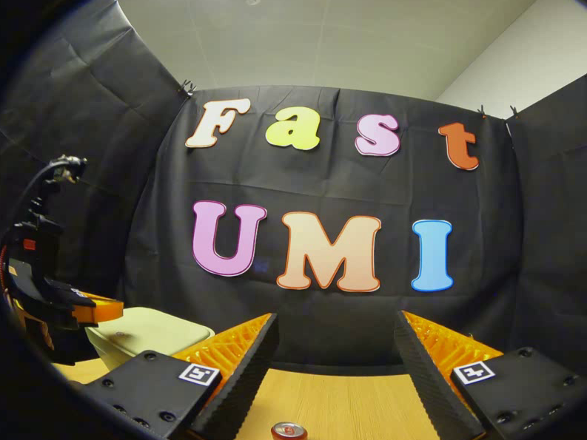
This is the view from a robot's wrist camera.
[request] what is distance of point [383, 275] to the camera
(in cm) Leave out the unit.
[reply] 79.7
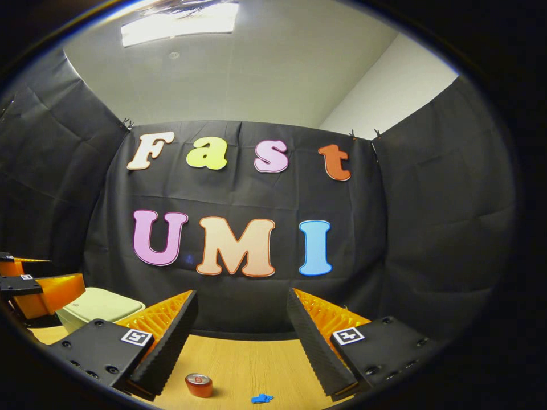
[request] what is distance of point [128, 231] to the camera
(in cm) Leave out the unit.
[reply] 74.2
